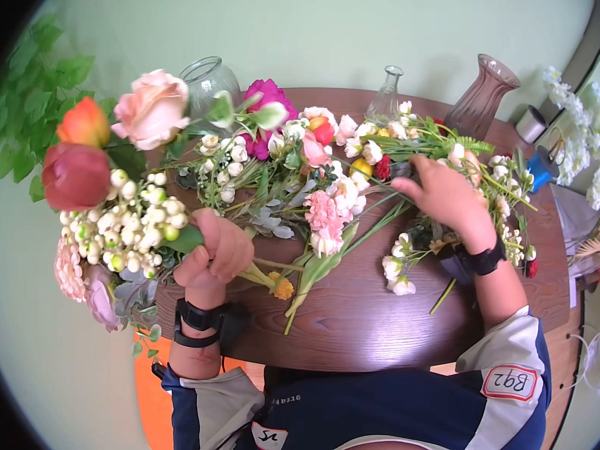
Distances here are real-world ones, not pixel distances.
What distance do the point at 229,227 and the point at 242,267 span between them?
44mm

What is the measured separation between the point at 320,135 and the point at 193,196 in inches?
10.36

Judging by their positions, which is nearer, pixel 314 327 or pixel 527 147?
pixel 314 327

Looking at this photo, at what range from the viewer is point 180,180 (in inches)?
16.57

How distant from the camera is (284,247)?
0.370 m

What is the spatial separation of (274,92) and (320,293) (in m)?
0.336

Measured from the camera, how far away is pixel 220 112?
0.122 m

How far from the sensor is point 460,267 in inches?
10.19

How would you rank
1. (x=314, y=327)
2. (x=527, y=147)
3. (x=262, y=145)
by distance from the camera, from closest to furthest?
(x=314, y=327), (x=262, y=145), (x=527, y=147)

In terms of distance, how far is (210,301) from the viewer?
24.8cm

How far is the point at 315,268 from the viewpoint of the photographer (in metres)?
0.330

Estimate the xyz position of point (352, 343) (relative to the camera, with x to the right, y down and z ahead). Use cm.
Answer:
(7.5, 17.7, 30.4)

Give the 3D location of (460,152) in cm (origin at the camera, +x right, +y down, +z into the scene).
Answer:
(24.2, -11.2, 27.6)

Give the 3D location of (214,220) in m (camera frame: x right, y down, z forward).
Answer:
(-0.077, -0.003, 0.195)

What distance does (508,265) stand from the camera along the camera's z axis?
205 mm

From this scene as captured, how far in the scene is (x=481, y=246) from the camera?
0.217 m

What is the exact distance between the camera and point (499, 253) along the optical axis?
0.671 ft

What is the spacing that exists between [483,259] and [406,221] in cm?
16.3

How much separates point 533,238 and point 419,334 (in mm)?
385

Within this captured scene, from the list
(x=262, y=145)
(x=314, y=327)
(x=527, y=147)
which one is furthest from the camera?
(x=527, y=147)

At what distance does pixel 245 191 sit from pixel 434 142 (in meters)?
0.363

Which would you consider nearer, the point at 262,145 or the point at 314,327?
the point at 314,327
